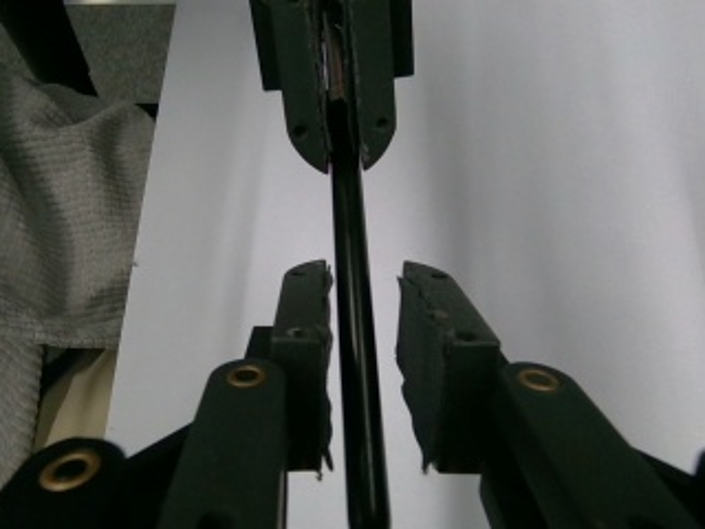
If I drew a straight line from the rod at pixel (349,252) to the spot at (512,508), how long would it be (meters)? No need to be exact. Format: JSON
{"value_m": 0.06}
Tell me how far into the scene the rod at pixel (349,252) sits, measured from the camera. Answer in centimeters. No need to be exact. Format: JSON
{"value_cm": 10}
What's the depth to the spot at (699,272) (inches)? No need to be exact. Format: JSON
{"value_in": 10}
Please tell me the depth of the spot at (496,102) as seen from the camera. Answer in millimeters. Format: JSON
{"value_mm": 273}
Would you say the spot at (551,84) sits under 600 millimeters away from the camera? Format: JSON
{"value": true}
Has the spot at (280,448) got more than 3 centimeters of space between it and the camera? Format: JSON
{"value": true}
